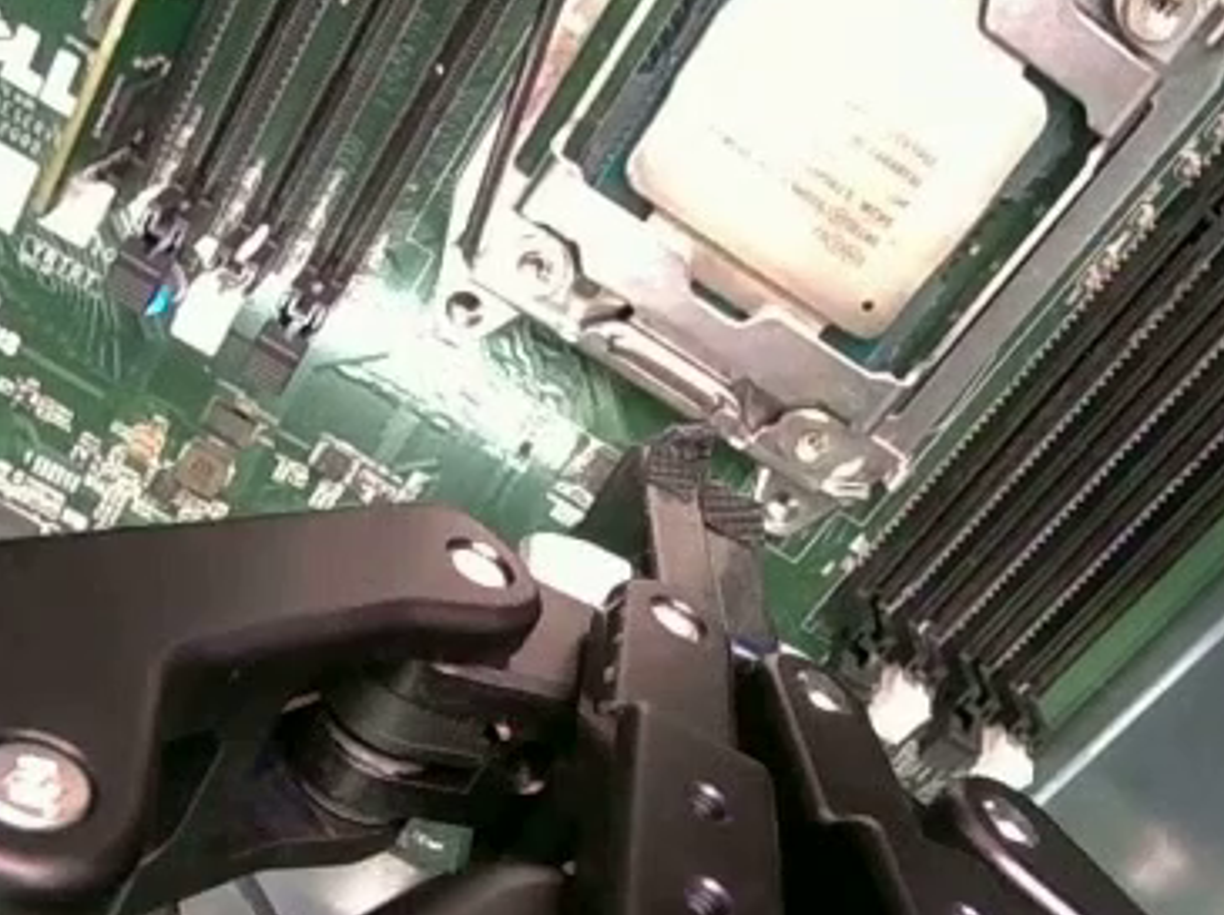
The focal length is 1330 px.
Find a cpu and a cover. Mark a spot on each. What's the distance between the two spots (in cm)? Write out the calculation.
Cpu: at (843, 118), depth: about 16.7 cm
Cover: at (1111, 35), depth: about 16.3 cm
Difference in the image plane: about 3.4 cm
Depth difference = 16.7 - 16.3 = 0.4 cm
Straight-line distance = sqrt(difference in the image plane^2 + depth difference^2) = sqrt(3.4^2 + 0.4^2) = 3.4 cm
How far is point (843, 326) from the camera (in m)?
0.18
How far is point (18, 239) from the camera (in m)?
0.19
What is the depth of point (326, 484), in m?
0.21
